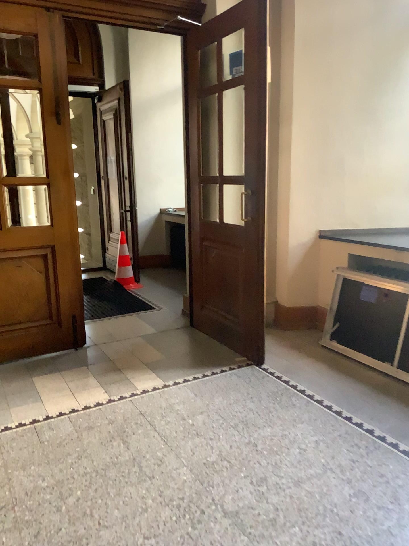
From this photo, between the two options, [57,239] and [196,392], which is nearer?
[196,392]

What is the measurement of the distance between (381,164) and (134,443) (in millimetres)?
3198

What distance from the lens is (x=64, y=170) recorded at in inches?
142

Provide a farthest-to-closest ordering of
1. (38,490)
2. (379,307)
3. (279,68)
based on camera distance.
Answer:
(279,68) > (379,307) > (38,490)

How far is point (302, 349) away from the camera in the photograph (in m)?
3.77

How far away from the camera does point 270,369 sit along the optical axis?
340 cm

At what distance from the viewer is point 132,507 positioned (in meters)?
2.00

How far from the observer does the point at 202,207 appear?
4199 mm

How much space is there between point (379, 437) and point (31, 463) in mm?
1860

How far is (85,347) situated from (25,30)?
8.18ft

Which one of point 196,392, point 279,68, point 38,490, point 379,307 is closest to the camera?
point 38,490

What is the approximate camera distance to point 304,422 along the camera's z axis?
8.77 feet

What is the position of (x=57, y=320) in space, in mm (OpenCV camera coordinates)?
(-1223, 442, 3789)

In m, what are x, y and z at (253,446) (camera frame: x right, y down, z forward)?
(0.27, 0.96, 2.44)

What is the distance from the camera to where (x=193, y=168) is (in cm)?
420

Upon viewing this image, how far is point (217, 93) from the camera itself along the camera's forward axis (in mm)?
3799

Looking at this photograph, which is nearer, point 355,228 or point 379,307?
point 379,307

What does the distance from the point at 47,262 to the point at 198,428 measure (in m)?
1.88

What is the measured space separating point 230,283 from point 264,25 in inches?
76.8

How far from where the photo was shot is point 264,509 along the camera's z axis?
1.99 meters

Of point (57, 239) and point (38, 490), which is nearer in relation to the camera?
point (38, 490)

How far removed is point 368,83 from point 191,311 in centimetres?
259

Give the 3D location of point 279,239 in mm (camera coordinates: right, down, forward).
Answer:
(720, -268, 4324)
